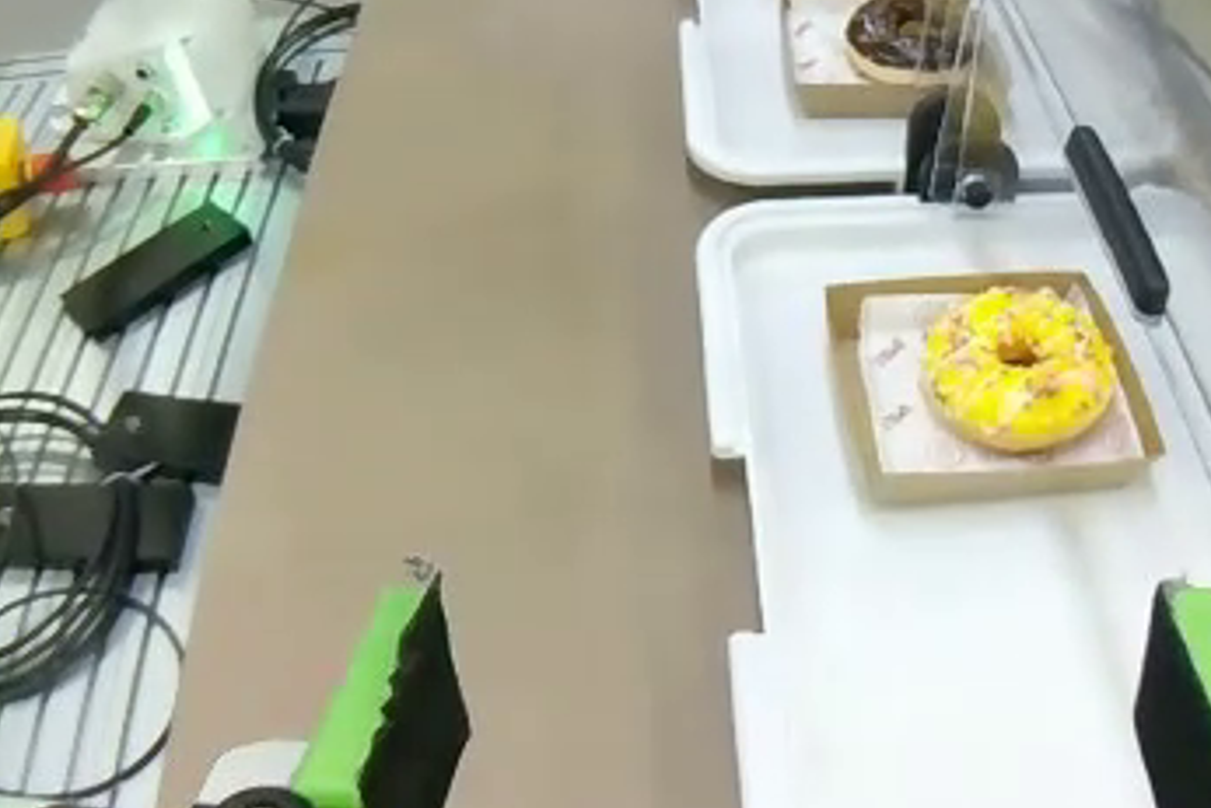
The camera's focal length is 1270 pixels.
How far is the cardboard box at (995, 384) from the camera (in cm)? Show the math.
Physical size ≈ 14.7 cm
Edge pixels: (841, 398), (1137, 373)
Size in the image = √((1137 − 841)² + (398 − 373)²) = 297 px
Distance from the camera = focal length × physical size ÷ size in the image = 1270 × 14.7 ÷ 297 = 62.9 cm
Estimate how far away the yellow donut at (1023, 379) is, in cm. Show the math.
Physical size ≈ 9.3 cm
Edge pixels: (925, 370), (1114, 370)
Size in the image = 1114 − 925 = 189 px
Distance from the camera = focal length × physical size ÷ size in the image = 1270 × 9.3 ÷ 189 = 62.5 cm
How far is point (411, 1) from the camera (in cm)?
93.3
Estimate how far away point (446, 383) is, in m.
0.635
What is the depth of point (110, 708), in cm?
63.7
